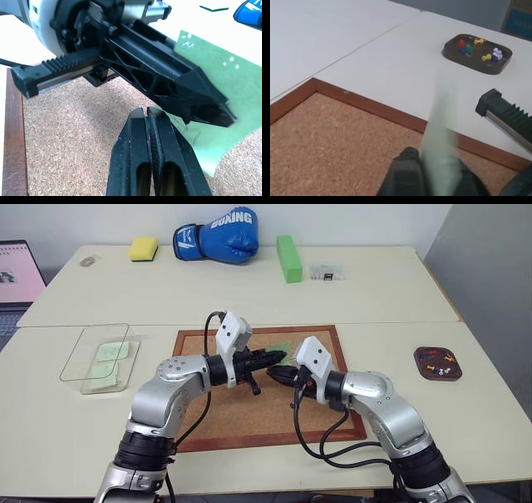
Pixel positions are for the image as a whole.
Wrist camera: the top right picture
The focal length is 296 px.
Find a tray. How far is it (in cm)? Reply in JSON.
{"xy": [453, 56], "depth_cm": 38.3}
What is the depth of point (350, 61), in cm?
34.8
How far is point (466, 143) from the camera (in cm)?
24.9
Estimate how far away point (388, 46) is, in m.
0.39
